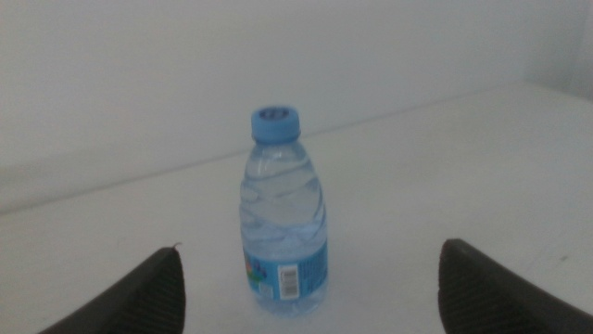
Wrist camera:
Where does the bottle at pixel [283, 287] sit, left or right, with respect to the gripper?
Left.
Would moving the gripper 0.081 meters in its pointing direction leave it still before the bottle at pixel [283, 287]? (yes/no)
Yes.
